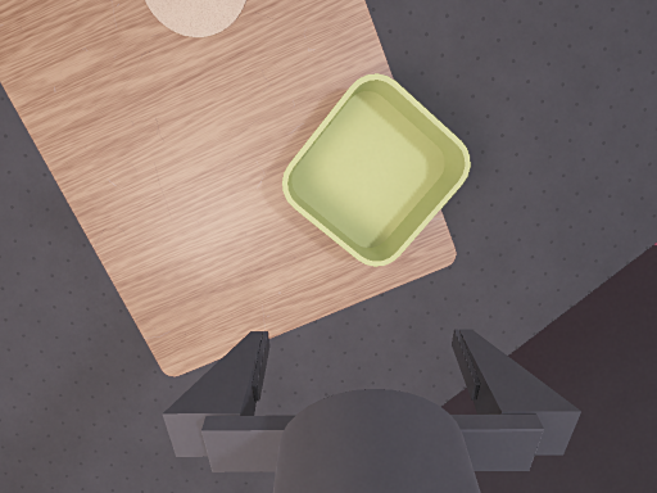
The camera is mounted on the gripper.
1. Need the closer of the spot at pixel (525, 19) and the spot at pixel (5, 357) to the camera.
spot at pixel (525, 19)
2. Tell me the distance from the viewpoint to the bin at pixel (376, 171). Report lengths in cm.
43.7
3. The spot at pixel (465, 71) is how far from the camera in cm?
42.2
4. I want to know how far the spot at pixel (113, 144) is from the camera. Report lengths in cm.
42.8
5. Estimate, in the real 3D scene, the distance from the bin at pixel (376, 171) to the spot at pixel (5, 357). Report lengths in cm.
47.4
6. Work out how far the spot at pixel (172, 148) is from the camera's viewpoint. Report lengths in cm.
43.0
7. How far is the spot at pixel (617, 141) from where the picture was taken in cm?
44.1
